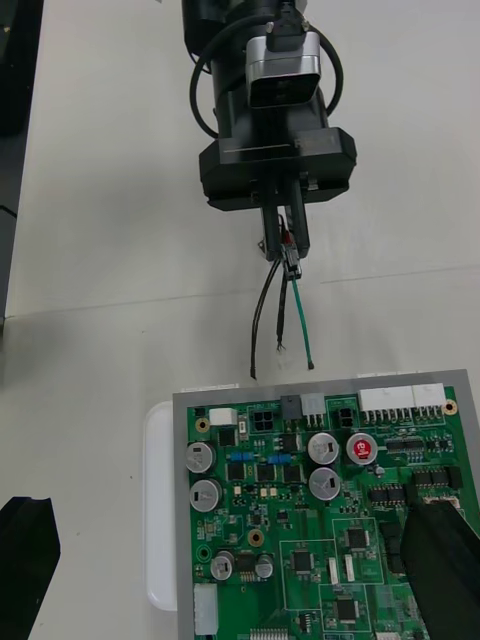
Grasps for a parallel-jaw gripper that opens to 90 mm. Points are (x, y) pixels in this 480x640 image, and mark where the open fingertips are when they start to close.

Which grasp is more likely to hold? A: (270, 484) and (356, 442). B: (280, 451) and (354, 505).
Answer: B

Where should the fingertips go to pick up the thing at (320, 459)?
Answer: [[296, 407], [348, 527]]

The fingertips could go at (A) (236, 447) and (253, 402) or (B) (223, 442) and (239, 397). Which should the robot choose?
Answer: B

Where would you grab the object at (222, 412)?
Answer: [[223, 446], [239, 393]]

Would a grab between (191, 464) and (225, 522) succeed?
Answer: No

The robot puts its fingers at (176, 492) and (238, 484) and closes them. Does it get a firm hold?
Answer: Yes

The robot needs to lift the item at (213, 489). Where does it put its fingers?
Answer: [[178, 498], [237, 486]]

